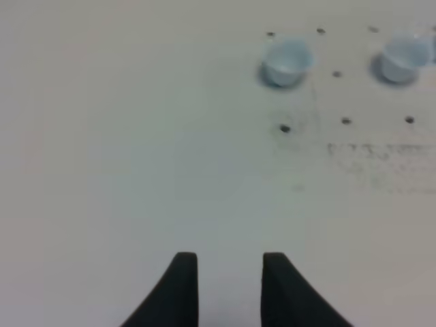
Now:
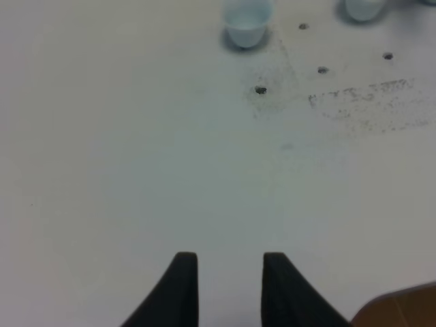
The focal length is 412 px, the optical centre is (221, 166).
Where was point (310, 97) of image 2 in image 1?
[330, 144]
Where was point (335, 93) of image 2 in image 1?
[354, 146]
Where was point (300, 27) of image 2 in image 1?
[333, 74]
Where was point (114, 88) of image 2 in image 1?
[151, 99]
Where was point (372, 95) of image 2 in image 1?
[387, 155]
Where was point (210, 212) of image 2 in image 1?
[219, 237]
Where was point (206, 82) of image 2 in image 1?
[236, 109]
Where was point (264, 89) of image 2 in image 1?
[288, 128]
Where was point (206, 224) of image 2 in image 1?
[213, 247]
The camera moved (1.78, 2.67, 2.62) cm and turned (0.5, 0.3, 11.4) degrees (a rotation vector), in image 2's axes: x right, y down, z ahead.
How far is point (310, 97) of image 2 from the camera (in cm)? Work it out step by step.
In image 1: (330, 144)
Lens distortion: small
With the camera's turn undone = (330, 144) rotated by (-0.5, -0.3, -11.4) degrees = (322, 127)
Shift in y = 127 − 97 = 30 px
Pixels from centre = 127 − 166 = -39 px
Depth = (focal length × move down − pixels from centre × move ahead) ÷ shift = (412 × 2.67 − (-39) × 2.62) ÷ 30 = (1100.04 − (-102.18)) ÷ 30 = 1202.22 ÷ 30 = 40.1 cm
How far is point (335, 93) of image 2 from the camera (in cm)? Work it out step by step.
In image 1: (354, 146)
Lens distortion: small
With the camera's turn undone = (354, 146) rotated by (-0.5, -0.3, -11.4) degrees = (345, 124)
Shift in y = 124 − 93 = 31 px
Pixels from centre = 124 − 166 = -42 px
Depth = (focal length × move down − pixels from centre × move ahead) ÷ shift = (412 × 2.67 − (-42) × 2.62) ÷ 31 = (1100.04 − (-110.04)) ÷ 31 = 1210.08 ÷ 31 = 39.0 cm
